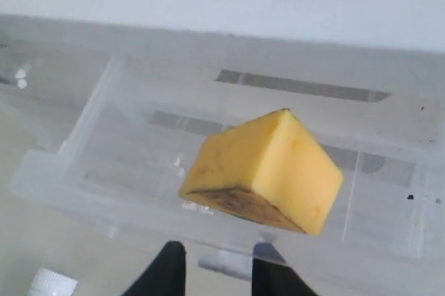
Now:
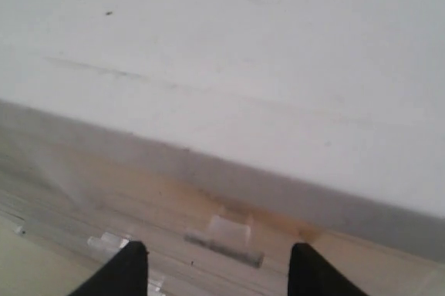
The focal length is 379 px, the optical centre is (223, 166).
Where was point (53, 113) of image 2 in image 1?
[143, 32]
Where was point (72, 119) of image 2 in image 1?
[158, 34]
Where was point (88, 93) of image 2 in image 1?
[167, 14]
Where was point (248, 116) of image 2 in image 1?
[293, 11]
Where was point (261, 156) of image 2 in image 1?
[304, 36]
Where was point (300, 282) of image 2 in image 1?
on the gripper
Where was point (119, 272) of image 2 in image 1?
on the gripper
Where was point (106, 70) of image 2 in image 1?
out of view
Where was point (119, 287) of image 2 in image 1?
on the gripper
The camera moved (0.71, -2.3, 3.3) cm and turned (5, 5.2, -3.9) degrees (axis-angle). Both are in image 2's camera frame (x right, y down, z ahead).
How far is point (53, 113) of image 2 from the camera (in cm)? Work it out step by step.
In image 1: (143, 32)
Lens distortion: small
With the camera's turn undone = (143, 32) rotated by (-5, -5.2, 3.9) degrees = (117, 59)
Parallax in x = 117 − 53 = 64 px
Pixels from centre = 117 − 223 = -106 px
Depth = (focal length × move right − pixels from centre × move ahead) ÷ parallax = (379 × 0.71 − (-106) × 3.3) ÷ 64 = (269.09 − (-349.8)) ÷ 64 = 618.89 ÷ 64 = 9.7 cm
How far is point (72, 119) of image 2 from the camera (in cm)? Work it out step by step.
In image 1: (158, 34)
Lens distortion: small
With the camera's turn undone = (158, 34) rotated by (-5, -5.2, 3.9) degrees = (132, 63)
Parallax in x = 132 − 72 = 60 px
Pixels from centre = 132 − 223 = -91 px
Depth = (focal length × move right − pixels from centre × move ahead) ÷ parallax = (379 × 0.71 − (-91) × 3.3) ÷ 60 = (269.09 − (-300.3)) ÷ 60 = 569.39 ÷ 60 = 9.5 cm
